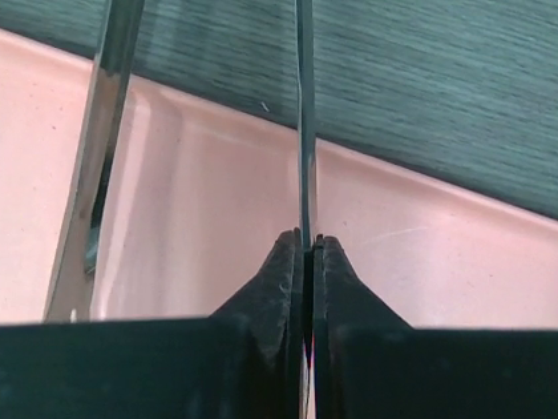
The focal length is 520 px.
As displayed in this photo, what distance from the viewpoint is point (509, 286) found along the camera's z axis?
6.56 inches

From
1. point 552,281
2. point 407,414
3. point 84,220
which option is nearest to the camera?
point 407,414

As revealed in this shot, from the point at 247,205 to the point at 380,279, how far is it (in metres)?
0.048

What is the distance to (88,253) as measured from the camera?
0.474 feet

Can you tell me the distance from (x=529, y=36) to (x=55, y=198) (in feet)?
0.503

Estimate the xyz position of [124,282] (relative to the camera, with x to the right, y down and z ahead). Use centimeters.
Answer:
(-4.6, 2.2, 16.2)

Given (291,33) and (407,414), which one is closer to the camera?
(407,414)

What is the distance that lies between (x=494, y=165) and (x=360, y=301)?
9.3 centimetres

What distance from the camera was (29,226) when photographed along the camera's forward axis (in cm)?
16.0

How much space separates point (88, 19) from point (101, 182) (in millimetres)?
50

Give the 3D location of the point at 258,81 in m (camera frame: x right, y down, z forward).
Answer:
(-0.006, -0.039, 0.157)

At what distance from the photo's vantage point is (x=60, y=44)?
154mm

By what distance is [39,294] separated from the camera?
164mm

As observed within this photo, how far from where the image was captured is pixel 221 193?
0.520 feet

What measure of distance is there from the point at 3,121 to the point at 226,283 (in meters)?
0.080

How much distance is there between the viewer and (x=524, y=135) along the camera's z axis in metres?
0.161

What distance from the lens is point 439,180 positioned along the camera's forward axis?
163mm

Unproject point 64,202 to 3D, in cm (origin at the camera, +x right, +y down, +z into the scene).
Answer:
(-6.3, -0.2, 15.8)

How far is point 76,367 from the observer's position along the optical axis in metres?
0.035

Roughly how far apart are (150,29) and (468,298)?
12.9cm

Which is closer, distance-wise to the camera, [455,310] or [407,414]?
[407,414]

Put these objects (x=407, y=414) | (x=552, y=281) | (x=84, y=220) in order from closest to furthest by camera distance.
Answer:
(x=407, y=414) < (x=84, y=220) < (x=552, y=281)
